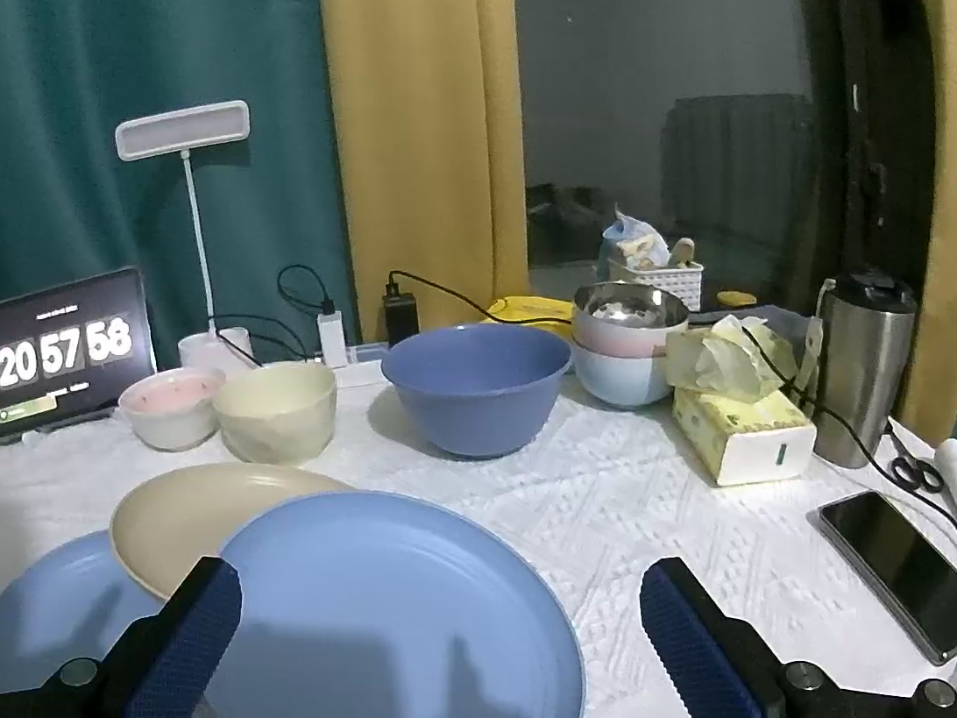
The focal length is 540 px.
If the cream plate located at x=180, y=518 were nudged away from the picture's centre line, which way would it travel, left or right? left
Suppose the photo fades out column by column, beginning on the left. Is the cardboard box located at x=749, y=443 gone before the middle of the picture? no
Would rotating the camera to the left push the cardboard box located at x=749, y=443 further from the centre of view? yes
